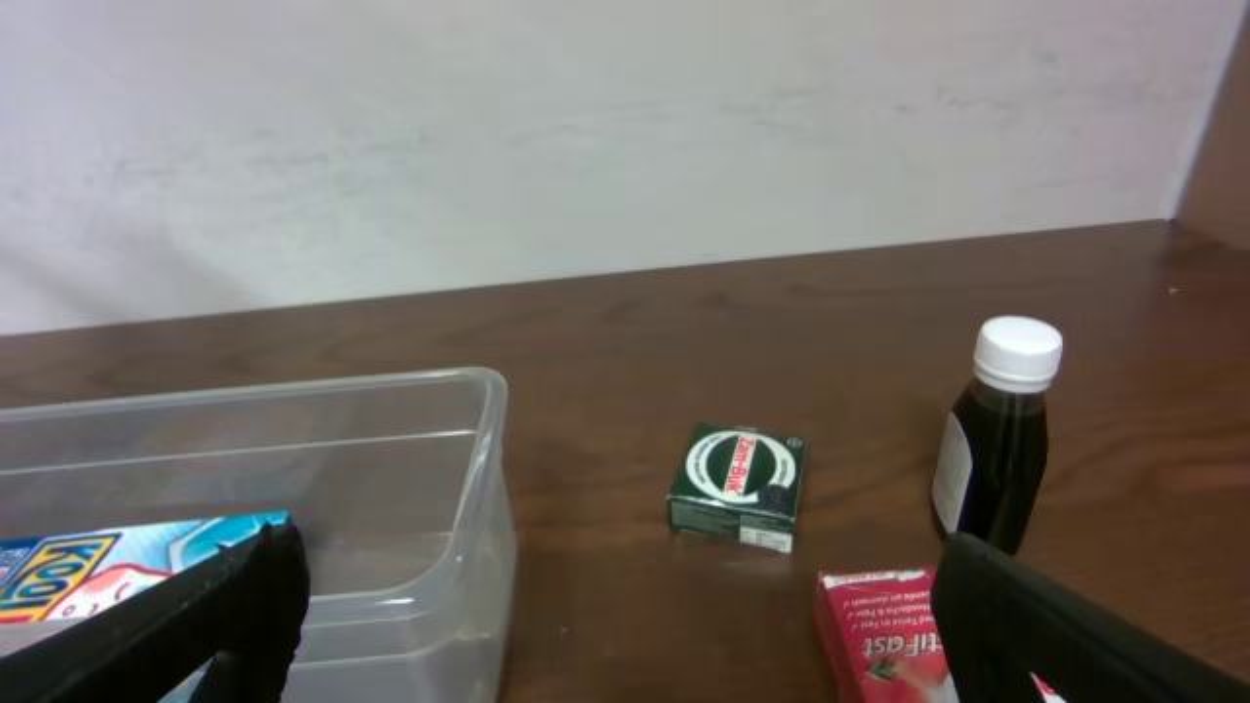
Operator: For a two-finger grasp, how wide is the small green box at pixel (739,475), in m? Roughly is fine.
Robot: Around 0.06 m, I'd say.
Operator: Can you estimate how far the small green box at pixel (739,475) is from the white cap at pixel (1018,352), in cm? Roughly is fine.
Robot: Roughly 14 cm in a straight line.
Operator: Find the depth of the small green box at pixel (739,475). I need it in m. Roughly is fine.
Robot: The small green box at pixel (739,475) sits about 0.32 m away.
